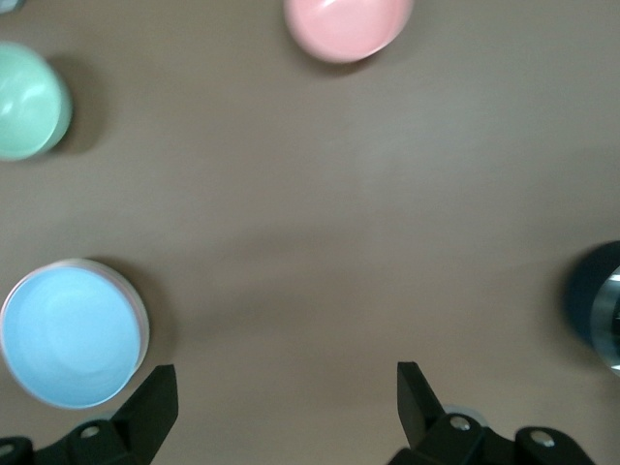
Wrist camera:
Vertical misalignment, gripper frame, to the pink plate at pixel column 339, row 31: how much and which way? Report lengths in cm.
27.8 cm up
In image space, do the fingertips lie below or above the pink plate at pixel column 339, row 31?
below
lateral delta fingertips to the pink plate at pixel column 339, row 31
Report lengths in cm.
4.8 cm right
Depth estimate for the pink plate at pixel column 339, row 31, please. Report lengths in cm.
approximately 47.0 cm
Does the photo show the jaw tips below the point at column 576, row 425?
no
